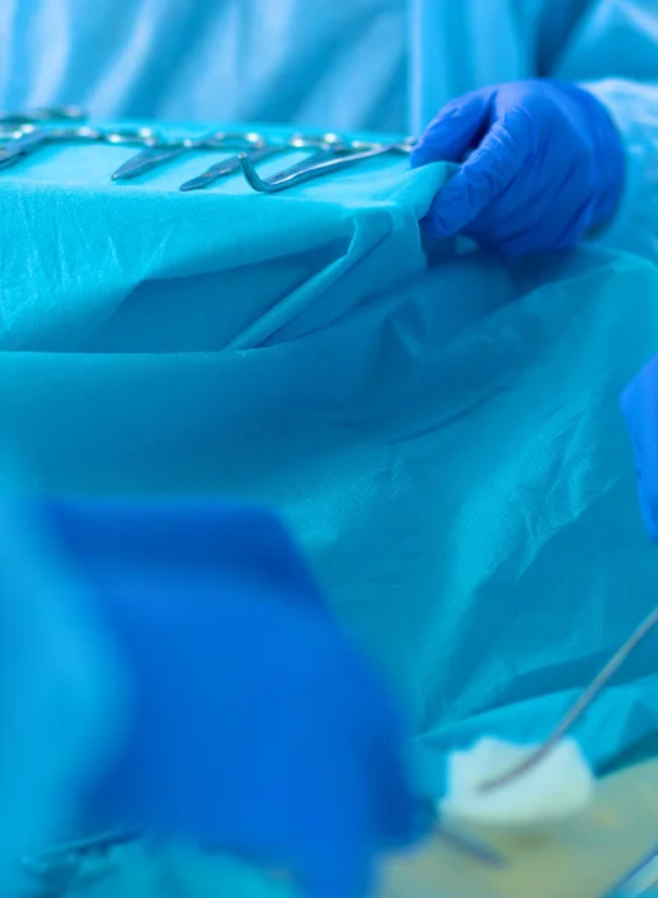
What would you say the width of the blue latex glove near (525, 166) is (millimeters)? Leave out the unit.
101
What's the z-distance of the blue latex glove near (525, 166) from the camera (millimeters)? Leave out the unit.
912
